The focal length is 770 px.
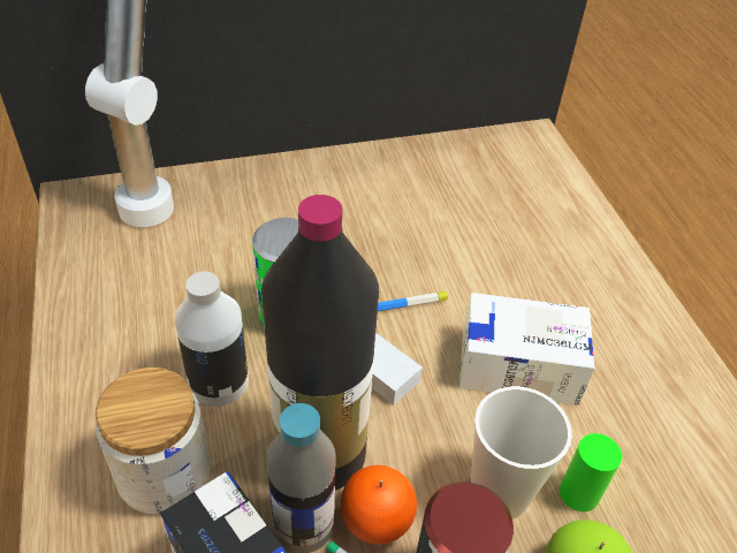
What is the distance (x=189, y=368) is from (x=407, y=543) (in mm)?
260

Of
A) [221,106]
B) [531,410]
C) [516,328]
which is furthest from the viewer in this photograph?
[221,106]

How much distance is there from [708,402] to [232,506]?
49.9 cm

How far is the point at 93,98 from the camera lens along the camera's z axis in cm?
82.9

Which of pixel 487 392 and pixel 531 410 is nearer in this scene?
pixel 531 410

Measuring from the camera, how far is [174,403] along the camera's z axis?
63.7 centimetres

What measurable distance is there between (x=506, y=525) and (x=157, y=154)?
68.0 centimetres

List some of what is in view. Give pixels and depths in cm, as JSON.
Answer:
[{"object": "jar", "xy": [152, 438], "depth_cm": 61.4}, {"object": "pencil", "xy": [412, 301], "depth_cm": 87.0}, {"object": "bottle", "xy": [323, 331], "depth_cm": 54.3}]

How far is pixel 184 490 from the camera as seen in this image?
2.205ft

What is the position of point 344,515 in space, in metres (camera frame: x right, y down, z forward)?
(-0.020, 0.205, 0.660)

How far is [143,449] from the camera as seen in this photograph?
61.1 centimetres

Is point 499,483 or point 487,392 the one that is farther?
point 487,392

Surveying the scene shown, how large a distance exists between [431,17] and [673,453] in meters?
0.583

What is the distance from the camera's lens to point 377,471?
66.5 centimetres

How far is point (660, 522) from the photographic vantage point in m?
0.710

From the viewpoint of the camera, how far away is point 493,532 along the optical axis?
1.854ft

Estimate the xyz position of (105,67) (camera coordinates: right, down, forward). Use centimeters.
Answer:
(-28.3, -22.5, 81.6)

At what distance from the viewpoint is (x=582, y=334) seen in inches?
30.55
